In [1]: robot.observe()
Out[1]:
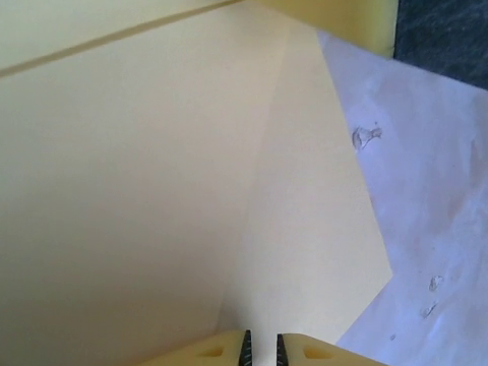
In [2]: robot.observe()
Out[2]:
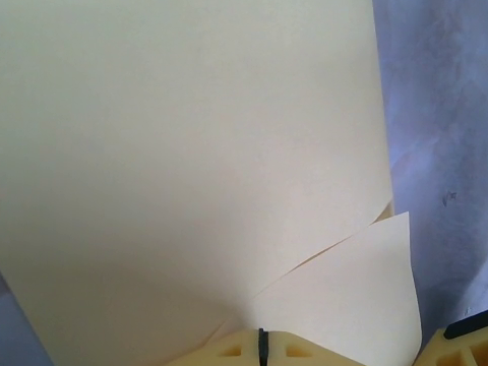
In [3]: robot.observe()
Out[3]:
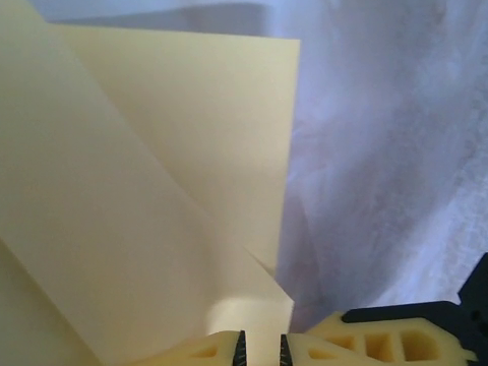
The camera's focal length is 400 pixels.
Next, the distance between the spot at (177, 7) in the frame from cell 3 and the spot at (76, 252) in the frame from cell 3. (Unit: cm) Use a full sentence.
The Euclidean distance from the spot at (177, 7) in the frame from cell 3 to the spot at (76, 252) in the frame from cell 3 measures 5 centimetres.

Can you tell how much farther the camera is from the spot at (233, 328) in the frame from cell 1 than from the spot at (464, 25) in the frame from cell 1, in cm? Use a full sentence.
Compared with the spot at (464, 25) in the frame from cell 1, the spot at (233, 328) in the frame from cell 1 is farther from the lens by 3 centimetres.

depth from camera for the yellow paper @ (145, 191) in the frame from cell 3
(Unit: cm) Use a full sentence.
The distance from the camera to the yellow paper @ (145, 191) in the frame from cell 3 is 8 centimetres.

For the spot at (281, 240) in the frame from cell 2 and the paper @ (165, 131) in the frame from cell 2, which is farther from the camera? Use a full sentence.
Of the spot at (281, 240) in the frame from cell 2 and the paper @ (165, 131) in the frame from cell 2, the one sitting further away is the spot at (281, 240) in the frame from cell 2.

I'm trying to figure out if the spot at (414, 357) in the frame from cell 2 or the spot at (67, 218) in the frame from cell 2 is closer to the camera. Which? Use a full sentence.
In the comparison between the spot at (414, 357) in the frame from cell 2 and the spot at (67, 218) in the frame from cell 2, the closer to the camera is the spot at (67, 218) in the frame from cell 2.

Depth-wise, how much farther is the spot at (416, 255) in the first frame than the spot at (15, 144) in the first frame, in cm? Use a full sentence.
The spot at (416, 255) in the first frame sits deeper in the scene than the spot at (15, 144) in the first frame, by 7 centimetres.

